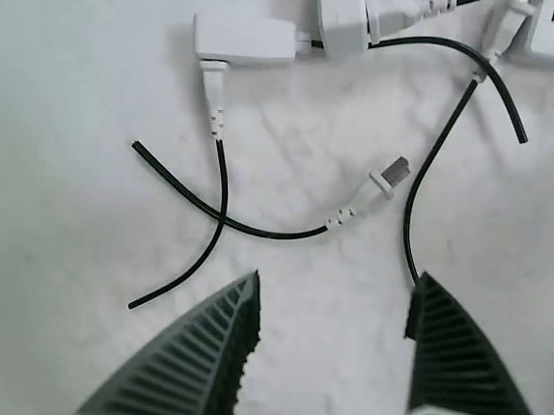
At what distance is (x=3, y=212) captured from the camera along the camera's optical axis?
24.7 cm

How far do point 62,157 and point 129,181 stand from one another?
3.8cm

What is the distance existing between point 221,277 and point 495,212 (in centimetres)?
15.0

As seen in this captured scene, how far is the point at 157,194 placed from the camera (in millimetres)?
238

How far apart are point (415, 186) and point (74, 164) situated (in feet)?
0.59

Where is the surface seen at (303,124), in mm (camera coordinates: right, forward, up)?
(13, 222, 42)

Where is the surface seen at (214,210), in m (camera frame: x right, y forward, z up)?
(-0.034, 0.236, -0.002)

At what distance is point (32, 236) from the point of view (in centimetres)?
25.0

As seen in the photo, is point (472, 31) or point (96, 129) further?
point (96, 129)

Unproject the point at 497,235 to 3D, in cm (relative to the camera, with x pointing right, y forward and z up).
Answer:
(11.6, 23.2, -1.4)

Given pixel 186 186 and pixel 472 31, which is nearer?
pixel 472 31

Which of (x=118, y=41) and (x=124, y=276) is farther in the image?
(x=124, y=276)

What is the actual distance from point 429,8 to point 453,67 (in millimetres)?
30

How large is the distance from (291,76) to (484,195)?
11.5 centimetres

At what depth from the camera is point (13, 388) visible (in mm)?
278

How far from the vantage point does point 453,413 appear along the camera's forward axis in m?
0.08

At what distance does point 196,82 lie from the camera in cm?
22.0

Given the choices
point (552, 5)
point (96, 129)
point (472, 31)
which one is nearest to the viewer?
point (552, 5)

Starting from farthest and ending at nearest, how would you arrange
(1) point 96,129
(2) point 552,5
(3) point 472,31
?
1. (1) point 96,129
2. (3) point 472,31
3. (2) point 552,5

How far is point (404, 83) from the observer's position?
0.21m

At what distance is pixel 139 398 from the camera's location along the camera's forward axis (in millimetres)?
83

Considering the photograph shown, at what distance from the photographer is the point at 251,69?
0.21 m

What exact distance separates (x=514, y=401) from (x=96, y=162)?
0.713ft
